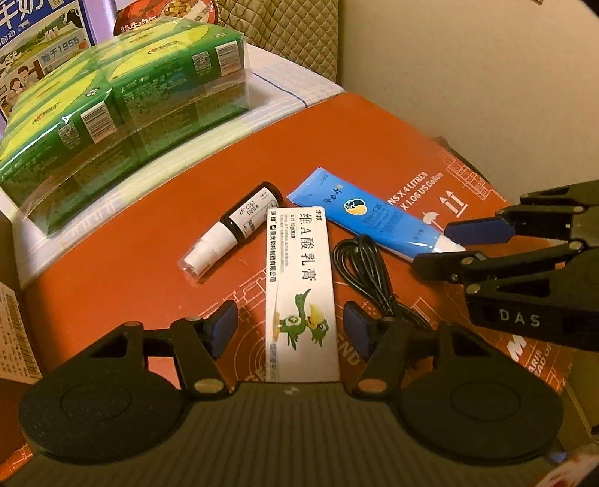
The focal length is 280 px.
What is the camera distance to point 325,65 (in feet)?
2.406

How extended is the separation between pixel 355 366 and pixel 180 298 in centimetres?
12.7

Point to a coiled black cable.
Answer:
(363, 273)

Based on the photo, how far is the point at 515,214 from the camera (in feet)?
0.442

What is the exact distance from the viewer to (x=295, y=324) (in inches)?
5.81

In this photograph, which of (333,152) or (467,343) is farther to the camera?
(333,152)

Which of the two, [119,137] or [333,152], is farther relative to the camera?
[333,152]

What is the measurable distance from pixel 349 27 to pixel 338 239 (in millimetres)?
832

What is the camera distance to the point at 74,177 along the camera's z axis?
0.190 meters

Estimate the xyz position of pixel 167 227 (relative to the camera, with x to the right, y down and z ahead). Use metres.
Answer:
(-0.102, -0.008, 0.214)

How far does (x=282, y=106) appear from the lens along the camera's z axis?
0.970ft

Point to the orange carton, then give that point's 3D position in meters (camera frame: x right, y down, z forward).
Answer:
(131, 255), at (-0.130, 0.014, 0.200)

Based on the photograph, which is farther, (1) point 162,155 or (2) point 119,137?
(1) point 162,155

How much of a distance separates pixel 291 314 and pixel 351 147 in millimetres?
182

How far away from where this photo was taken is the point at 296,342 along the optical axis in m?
0.142

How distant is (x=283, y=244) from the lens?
0.572ft

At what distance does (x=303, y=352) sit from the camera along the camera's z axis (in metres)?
0.139

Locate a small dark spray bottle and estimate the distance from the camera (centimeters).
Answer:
(232, 232), 18.8 centimeters

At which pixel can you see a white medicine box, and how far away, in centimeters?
(299, 277), 16.3 centimeters

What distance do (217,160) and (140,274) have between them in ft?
0.419

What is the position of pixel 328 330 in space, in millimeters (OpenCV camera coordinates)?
(20, 51, 146)
